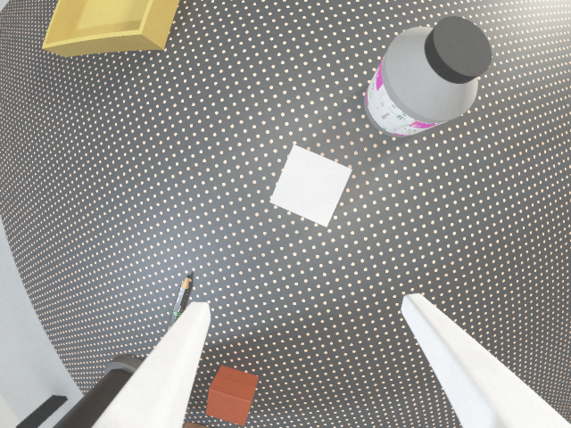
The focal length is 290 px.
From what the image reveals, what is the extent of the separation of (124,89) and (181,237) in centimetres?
16.4

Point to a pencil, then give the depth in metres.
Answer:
[179,302], 0.262 metres

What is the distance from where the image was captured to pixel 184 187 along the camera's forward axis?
0.833 feet

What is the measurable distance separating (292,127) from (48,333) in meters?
0.458

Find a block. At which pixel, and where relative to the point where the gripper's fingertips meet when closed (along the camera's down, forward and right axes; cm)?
(231,395), offset (13.7, 13.7, -5.9)

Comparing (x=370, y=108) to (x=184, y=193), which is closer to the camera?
(x=370, y=108)

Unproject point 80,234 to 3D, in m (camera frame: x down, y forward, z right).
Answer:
(0.023, 0.279, -0.236)

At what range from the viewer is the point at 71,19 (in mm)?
231

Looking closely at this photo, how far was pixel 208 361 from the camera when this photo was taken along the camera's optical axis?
279mm

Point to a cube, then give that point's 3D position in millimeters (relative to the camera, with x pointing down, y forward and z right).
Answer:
(310, 185), at (-19, 197, 17)

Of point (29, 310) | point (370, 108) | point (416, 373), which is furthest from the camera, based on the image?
point (29, 310)

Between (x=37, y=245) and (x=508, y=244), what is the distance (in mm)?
554

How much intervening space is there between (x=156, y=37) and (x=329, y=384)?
38.3cm

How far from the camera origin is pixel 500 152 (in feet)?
0.698

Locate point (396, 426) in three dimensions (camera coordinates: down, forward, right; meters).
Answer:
(0.253, 0.266, 0.132)

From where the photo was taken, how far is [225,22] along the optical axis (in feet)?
0.745

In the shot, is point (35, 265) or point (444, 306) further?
point (35, 265)

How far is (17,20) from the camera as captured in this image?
25.5 centimetres

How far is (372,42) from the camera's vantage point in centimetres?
21.5

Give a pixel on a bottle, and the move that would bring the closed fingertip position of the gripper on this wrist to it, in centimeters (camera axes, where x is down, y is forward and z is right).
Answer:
(427, 77), offset (-10.0, 1.9, 6.0)

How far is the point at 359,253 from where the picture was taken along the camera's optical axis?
24.3 centimetres
